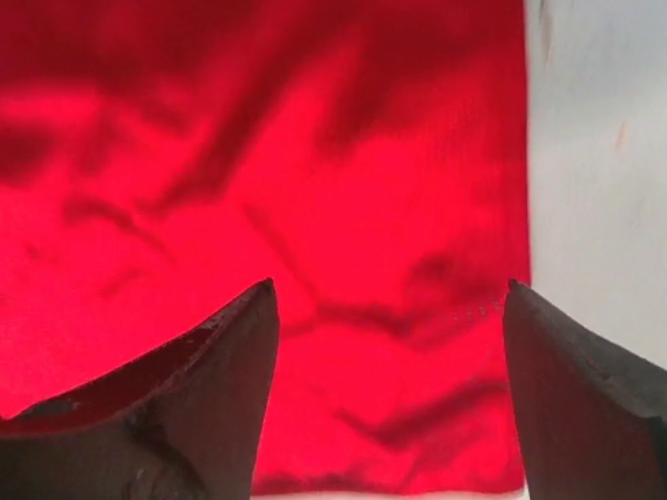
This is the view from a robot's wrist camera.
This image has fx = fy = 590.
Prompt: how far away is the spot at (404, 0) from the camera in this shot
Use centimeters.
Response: Around 14.2 cm.

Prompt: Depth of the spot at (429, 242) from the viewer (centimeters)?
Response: Around 18.8 cm.

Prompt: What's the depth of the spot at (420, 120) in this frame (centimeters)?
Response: Around 16.2 cm.

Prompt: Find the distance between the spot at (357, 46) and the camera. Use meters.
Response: Around 0.151 m.

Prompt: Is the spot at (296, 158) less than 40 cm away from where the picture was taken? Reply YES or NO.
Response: YES.

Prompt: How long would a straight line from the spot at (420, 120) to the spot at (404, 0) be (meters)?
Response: Around 0.033 m.

